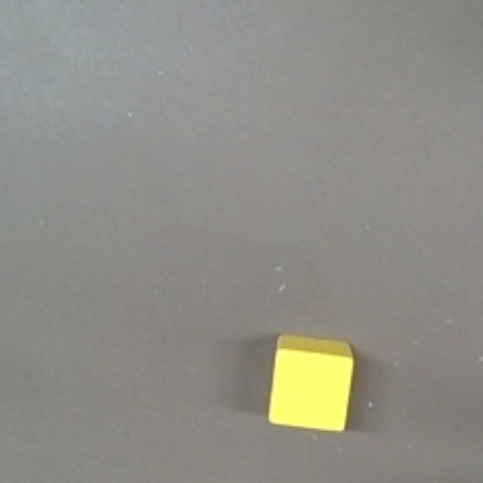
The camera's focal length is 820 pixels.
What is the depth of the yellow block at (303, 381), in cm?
52.9
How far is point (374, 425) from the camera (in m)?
0.578
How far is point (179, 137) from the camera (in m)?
0.552
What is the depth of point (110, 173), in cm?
55.6
